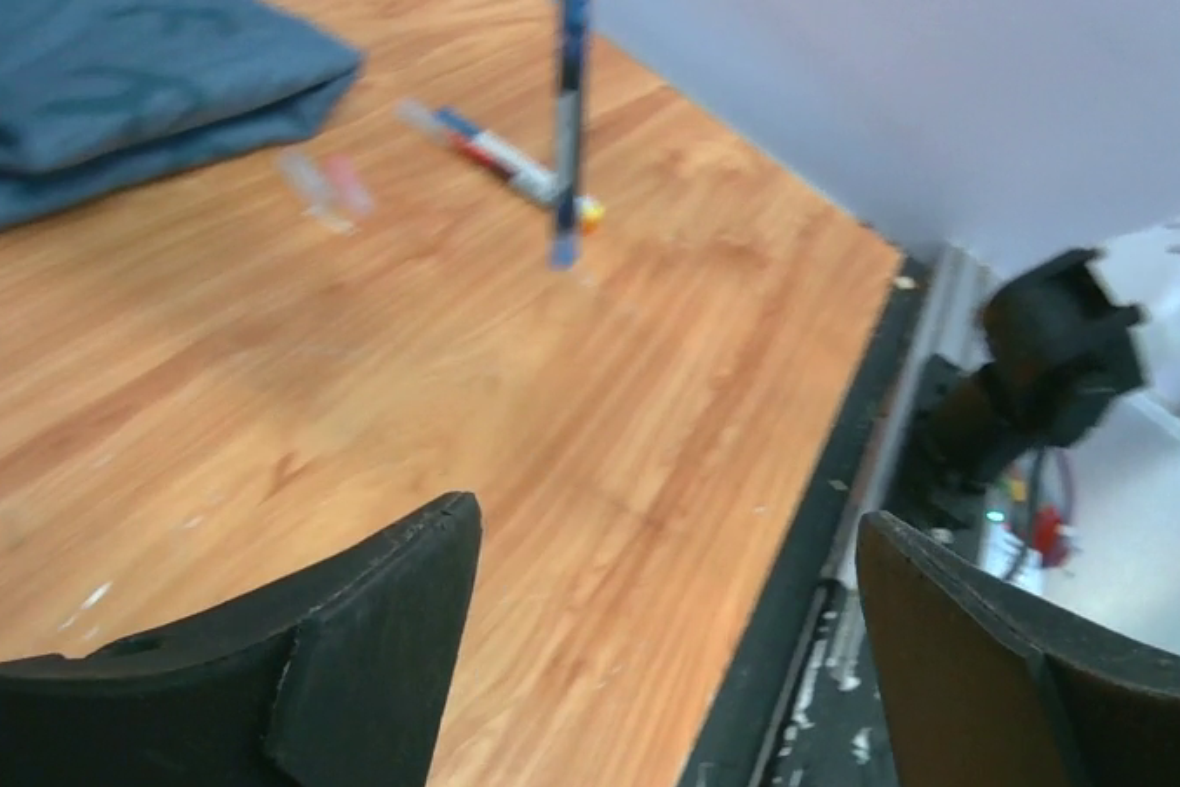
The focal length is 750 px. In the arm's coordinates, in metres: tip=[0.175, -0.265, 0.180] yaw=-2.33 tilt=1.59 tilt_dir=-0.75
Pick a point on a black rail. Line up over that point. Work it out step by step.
Black rail: pixel (824, 608)
Where the gripper would land: (472, 767)
Error right in the image ≈ 0.167 m
Error up in the image ≈ 0.105 m
Image right, in the arm's axes = (cos(yaw), sin(yaw)) = (cos(-2.33), sin(-2.33)) = (-0.688, -0.725)
Image up, in the arm's axes = (-sin(yaw), cos(yaw)) = (0.725, -0.688)
Move = error right * image right + error up * image up = 0.167 * (-0.688, -0.725) + 0.105 * (0.725, -0.688) = (-0.039, -0.193) m
New position = tip + move = (0.175, -0.265) + (-0.039, -0.193) = (0.136, -0.458) m
Distance to move = sqrt((-0.039)^2 + (-0.193)^2) = 0.197 m
Lined up to begin with (within 0.02 m)? 0.197 >= 0.02, so no
